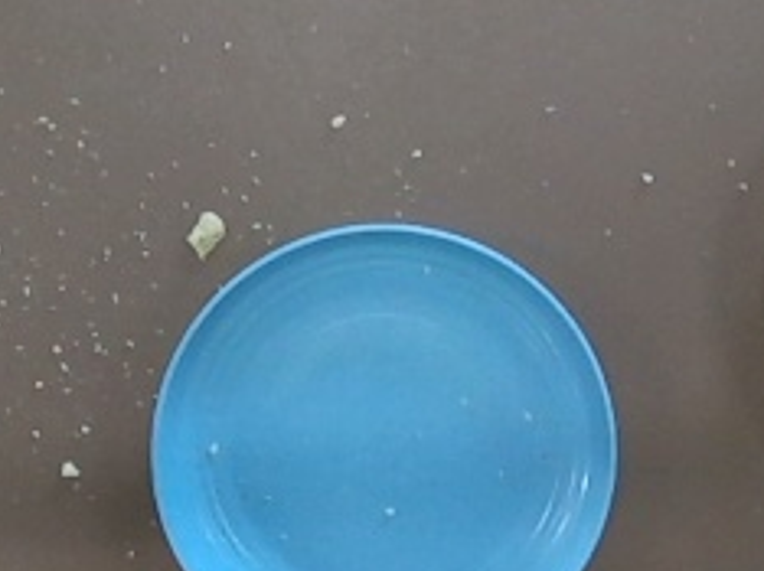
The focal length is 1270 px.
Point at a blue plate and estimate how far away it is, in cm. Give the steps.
Position in the image: (383, 422)
Opposite edges: (155, 453), (615, 453)
Apparent size = 615 - 155 = 460 px
Real size ~ 19.7 cm
Distance = focal length * real size / apparent size = 1270 * 19.7 / 460 = 54.4 cm
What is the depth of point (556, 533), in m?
0.550
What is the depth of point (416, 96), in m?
0.549
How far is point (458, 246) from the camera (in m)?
0.534
